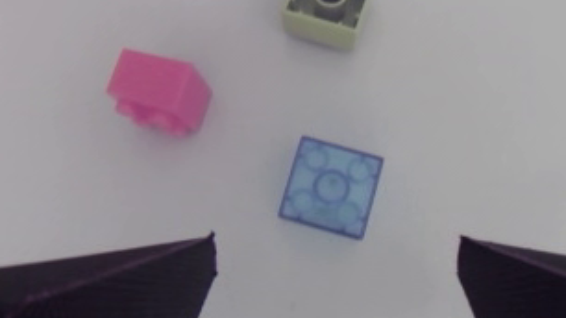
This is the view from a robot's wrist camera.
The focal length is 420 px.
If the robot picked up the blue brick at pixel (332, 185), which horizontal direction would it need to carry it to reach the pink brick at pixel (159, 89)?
left

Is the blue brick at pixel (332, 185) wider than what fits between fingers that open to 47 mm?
no

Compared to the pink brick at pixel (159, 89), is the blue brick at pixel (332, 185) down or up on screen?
down

